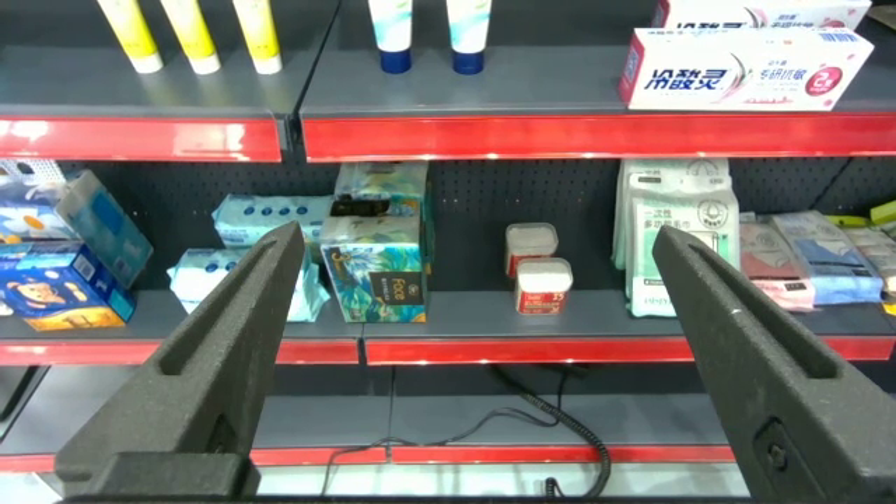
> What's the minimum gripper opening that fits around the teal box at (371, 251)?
0.127 m.
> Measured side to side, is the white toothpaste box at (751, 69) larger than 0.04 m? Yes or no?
Yes.
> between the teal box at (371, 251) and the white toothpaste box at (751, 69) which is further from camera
The teal box.
